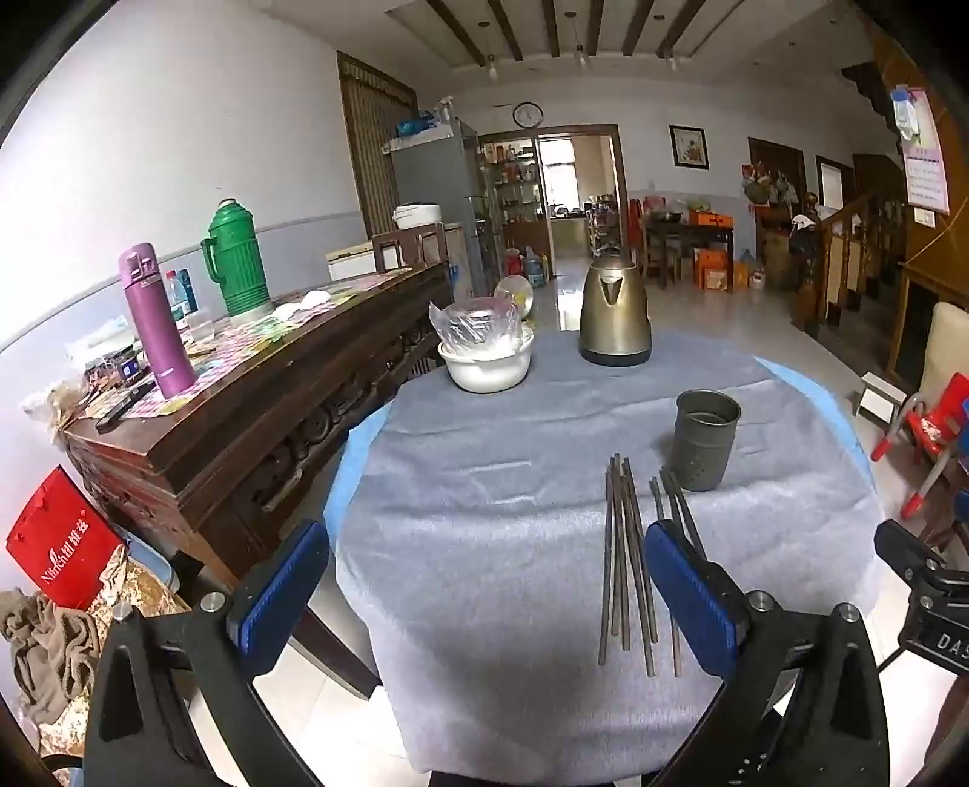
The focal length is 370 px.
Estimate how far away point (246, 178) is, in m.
1.254
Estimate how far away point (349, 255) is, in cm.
175.2
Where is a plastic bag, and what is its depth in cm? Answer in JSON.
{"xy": [482, 329], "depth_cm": 62.5}
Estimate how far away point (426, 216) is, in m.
2.202
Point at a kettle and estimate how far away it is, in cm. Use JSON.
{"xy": [613, 323], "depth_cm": 67.8}
